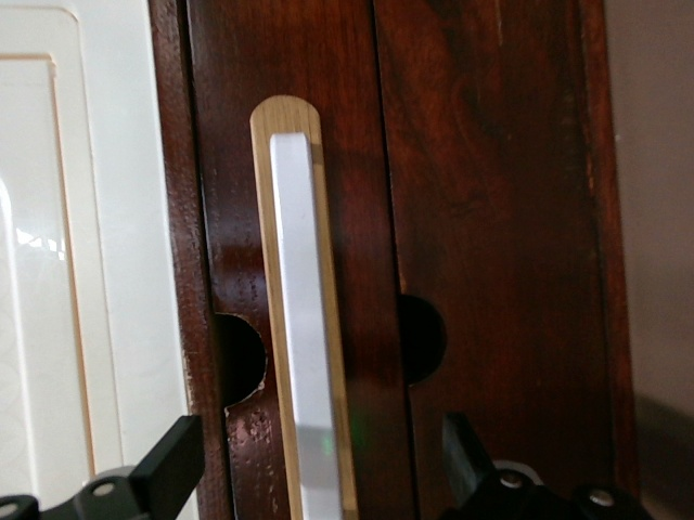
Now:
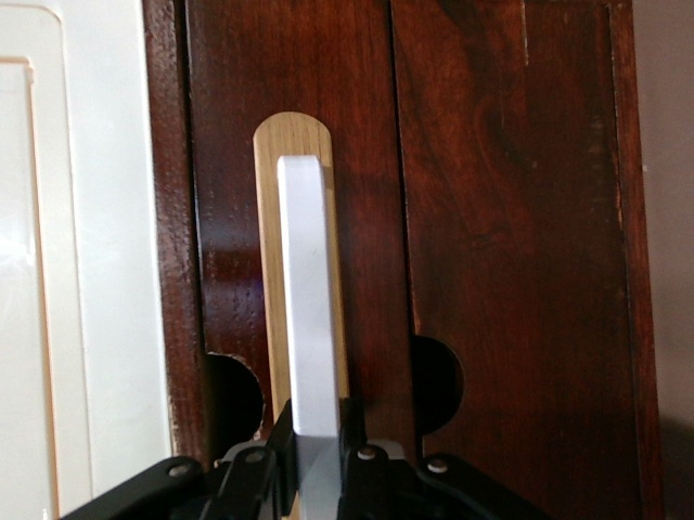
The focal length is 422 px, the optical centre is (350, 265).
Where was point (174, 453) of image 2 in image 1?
[188, 401]
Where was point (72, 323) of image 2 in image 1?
[97, 288]
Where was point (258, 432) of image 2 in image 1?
[262, 383]
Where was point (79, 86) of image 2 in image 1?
[96, 78]
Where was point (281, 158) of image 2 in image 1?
[273, 136]
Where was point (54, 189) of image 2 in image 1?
[78, 170]
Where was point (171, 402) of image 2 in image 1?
[185, 355]
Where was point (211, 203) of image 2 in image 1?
[215, 179]
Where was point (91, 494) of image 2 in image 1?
[119, 436]
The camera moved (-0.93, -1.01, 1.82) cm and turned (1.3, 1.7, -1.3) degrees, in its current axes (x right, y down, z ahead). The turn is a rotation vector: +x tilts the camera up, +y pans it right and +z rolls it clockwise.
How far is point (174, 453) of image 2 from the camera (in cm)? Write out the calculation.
Match in image 1: (188, 401)
Lens distortion: small
With the camera's turn undone = (188, 401) rotated by (-1.3, -1.7, 1.3) degrees = (169, 409)
Shift in y = 409 - 453 = -44 px
Pixels from centre = 409 - 265 = 144 px
Depth = (focal length * move down - pixels from centre * move ahead) / shift = (422 * (-1.01) - 144 * 1.82) / (-44) = (-426.22 - 262.08) / (-44) = -688.3 / (-44) = 15.6 cm
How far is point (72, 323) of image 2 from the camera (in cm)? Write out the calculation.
Match in image 1: (97, 288)
Lens distortion: small
With the camera's turn undone = (97, 288) rotated by (-1.3, -1.7, 1.3) degrees = (79, 292)
Shift in y = 292 - 323 = -31 px
Pixels from centre = 292 - 265 = 27 px
Depth = (focal length * move down - pixels from centre * move ahead) / shift = (422 * (-1.01) - 27 * 1.82) / (-31) = (-426.22 - 49.14) / (-31) = -475.36 / (-31) = 15.3 cm
